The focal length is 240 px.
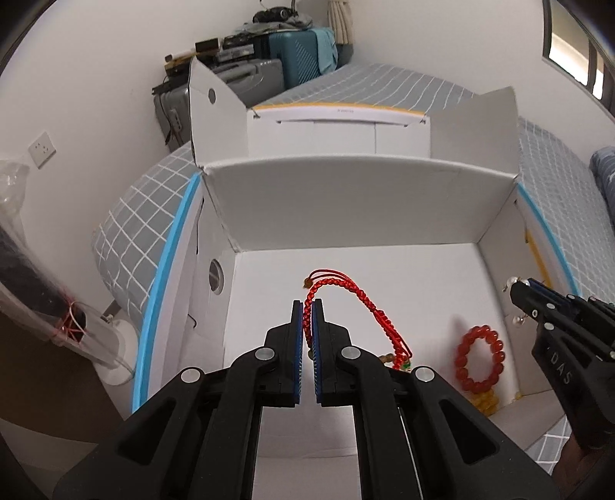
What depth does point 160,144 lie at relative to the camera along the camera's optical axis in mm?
702

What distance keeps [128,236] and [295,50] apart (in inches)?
34.94

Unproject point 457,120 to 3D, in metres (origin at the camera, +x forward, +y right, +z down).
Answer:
(0.278, 0.244, -0.212)

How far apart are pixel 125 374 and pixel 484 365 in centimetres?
105.3

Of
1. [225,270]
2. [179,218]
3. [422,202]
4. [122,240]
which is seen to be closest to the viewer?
[179,218]

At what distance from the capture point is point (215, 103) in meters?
0.212

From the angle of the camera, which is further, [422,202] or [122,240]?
[122,240]

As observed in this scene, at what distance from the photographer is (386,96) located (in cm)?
67.7

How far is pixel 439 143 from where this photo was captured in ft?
1.135

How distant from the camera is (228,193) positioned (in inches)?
7.92

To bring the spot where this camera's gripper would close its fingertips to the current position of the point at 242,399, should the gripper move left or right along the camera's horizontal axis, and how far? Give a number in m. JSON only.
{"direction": "left", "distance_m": 0.017}

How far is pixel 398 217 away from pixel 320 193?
8.9cm

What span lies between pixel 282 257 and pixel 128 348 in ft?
2.895

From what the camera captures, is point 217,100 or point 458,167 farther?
point 217,100

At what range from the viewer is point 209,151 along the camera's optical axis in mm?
199

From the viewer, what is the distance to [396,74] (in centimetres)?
78.7

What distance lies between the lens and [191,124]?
16.4 centimetres

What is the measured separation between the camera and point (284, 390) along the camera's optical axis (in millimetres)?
63

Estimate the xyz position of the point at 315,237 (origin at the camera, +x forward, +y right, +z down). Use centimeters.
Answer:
(25.8, 1.1, -1.6)

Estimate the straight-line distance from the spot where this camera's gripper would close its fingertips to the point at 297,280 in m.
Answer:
0.120

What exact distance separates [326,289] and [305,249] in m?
0.055

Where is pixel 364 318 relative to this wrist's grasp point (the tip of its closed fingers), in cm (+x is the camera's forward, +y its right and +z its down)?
(9.2, 5.9, 3.1)

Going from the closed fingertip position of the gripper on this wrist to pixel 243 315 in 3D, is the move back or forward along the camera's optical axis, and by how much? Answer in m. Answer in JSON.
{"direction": "forward", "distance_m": 0.098}

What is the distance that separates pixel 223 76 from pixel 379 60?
834mm

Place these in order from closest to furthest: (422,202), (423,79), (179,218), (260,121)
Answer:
(179,218) < (422,202) < (260,121) < (423,79)

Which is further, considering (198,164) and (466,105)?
(466,105)

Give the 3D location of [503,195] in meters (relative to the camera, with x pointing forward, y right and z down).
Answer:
(0.196, 0.229, -0.066)
